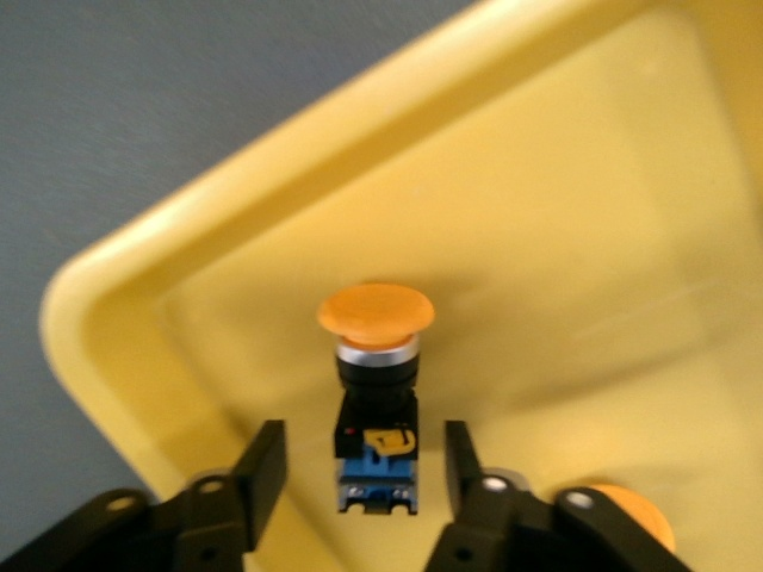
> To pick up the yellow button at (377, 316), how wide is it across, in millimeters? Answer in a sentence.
To grasp the yellow button at (377, 316), the gripper must open about 37 mm.
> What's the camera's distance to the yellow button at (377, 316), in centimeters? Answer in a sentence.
Along the camera's viewing axis, the yellow button at (377, 316) is 14.6 cm out.
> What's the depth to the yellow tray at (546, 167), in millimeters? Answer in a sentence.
From the viewpoint of this photo, the yellow tray at (546, 167) is 158 mm away.
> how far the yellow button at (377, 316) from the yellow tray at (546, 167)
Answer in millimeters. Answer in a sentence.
The distance of the yellow button at (377, 316) from the yellow tray at (546, 167) is about 78 mm.
